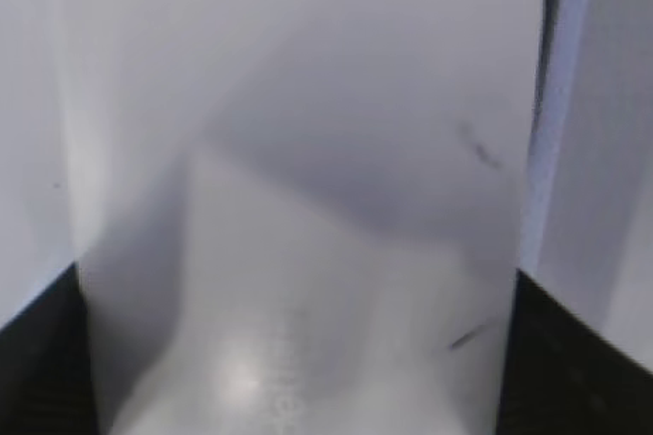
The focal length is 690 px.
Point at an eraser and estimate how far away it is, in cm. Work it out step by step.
Location: (308, 51)
Edges: (71, 199), (520, 199)
Span in the image = 520 - 71 = 449 px
Actual span ~ 6.0 cm
Distance = focal length * actual span / span in the image = 690 * 6.0 / 449 = 9.2 cm
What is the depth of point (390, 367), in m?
0.097
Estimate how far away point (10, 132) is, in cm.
12.5
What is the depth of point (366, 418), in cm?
9.9
